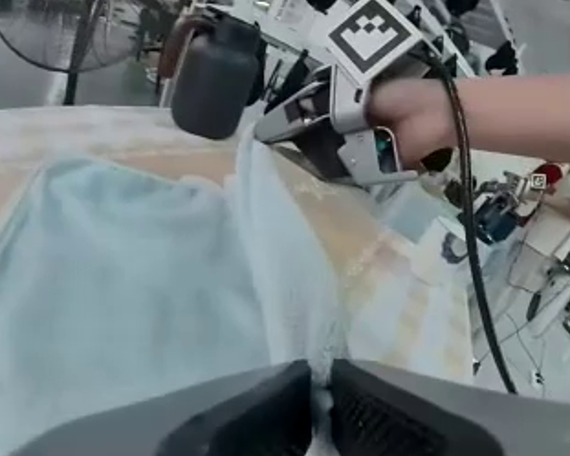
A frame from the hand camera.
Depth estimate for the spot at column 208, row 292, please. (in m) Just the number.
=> 0.218
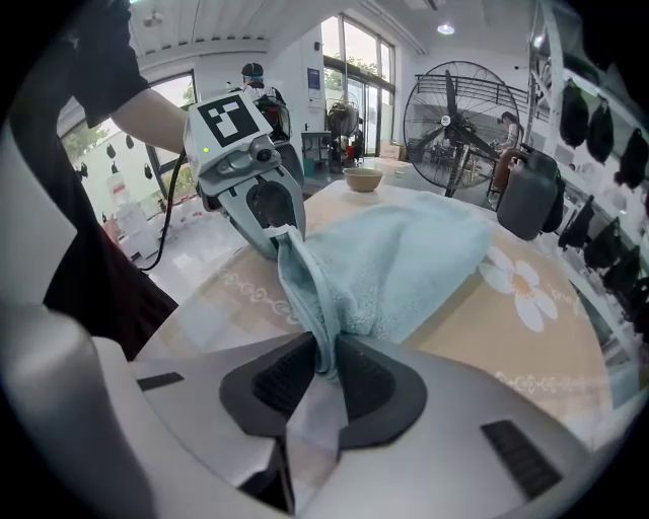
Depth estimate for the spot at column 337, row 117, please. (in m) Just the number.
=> 2.507
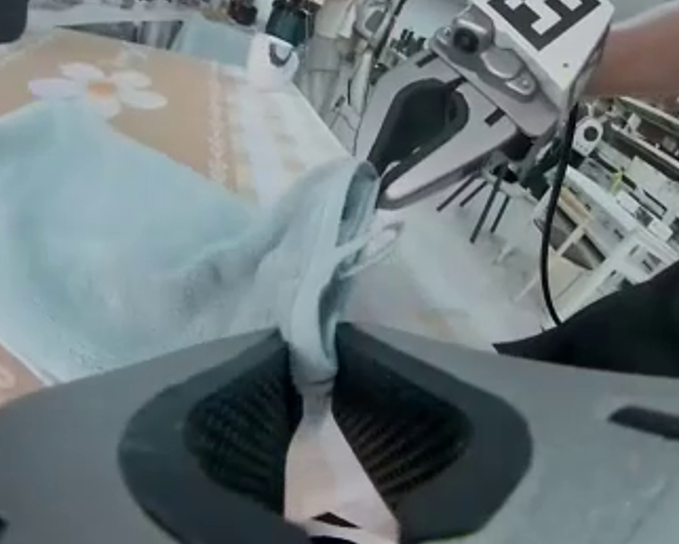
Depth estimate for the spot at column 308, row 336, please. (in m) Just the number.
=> 0.109
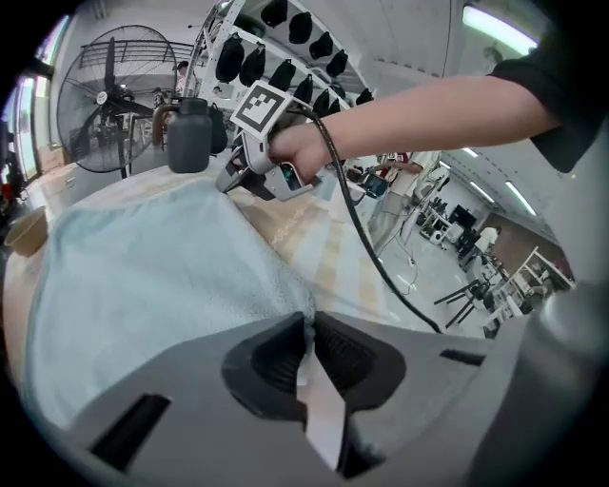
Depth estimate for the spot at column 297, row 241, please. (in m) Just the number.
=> 0.251
